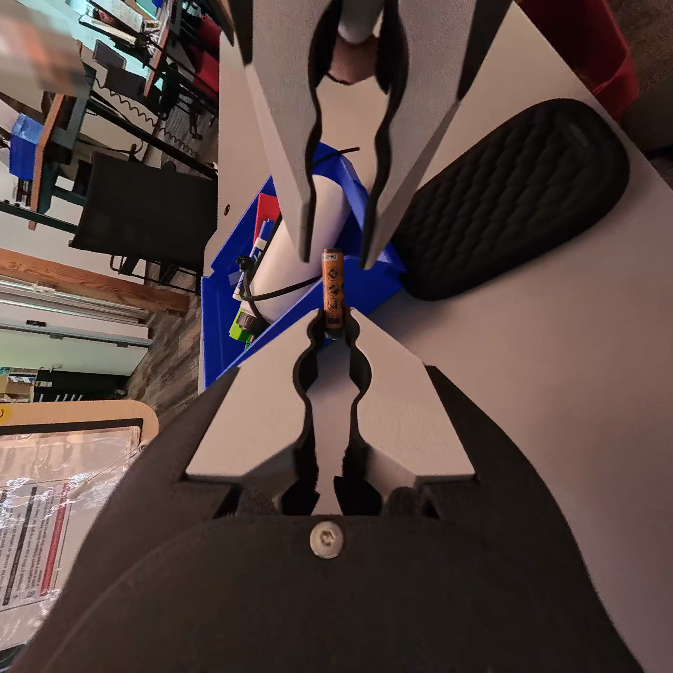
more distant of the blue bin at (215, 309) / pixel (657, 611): blue bin at (215, 309)
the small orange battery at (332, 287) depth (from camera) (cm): 13.7
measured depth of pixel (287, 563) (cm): 4.7
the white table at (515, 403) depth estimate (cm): 22.5
